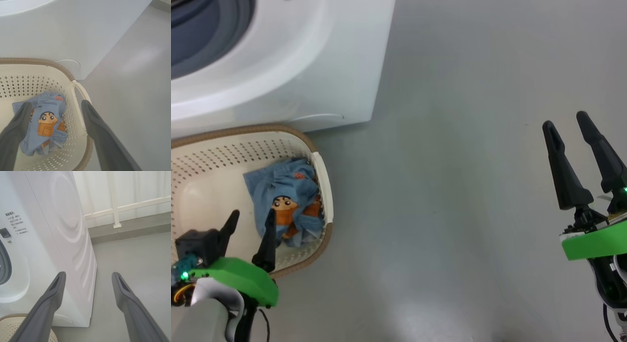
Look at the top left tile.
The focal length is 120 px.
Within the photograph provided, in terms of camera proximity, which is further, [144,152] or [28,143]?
[144,152]

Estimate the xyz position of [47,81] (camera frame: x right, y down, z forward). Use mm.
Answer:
(-101, -10, 303)

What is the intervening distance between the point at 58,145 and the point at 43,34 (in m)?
0.257

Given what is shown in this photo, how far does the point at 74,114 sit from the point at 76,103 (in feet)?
0.091

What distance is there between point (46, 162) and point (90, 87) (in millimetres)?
298

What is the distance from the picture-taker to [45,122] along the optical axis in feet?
0.711

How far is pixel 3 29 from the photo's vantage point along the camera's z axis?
16.7cm

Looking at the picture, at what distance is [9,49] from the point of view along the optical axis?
204mm

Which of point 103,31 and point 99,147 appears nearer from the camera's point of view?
point 99,147

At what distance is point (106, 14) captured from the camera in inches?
8.95

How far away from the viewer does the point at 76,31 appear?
235mm

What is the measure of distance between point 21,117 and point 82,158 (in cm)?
17.1

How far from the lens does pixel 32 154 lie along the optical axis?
236 mm

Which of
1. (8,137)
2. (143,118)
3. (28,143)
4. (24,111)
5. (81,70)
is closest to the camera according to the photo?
(8,137)

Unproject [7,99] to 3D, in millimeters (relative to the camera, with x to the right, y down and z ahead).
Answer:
(-227, 41, 302)

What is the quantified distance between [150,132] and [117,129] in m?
0.142

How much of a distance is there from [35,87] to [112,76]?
355mm

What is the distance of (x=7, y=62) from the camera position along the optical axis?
0.725ft

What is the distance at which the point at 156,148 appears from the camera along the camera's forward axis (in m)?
0.443

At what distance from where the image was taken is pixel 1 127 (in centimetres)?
26.8

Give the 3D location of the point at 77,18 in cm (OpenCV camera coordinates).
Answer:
(-1.4, -11.9, 20.9)

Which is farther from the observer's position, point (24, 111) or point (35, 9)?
point (35, 9)

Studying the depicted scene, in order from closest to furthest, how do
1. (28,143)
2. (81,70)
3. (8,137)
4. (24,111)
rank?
(8,137), (24,111), (28,143), (81,70)
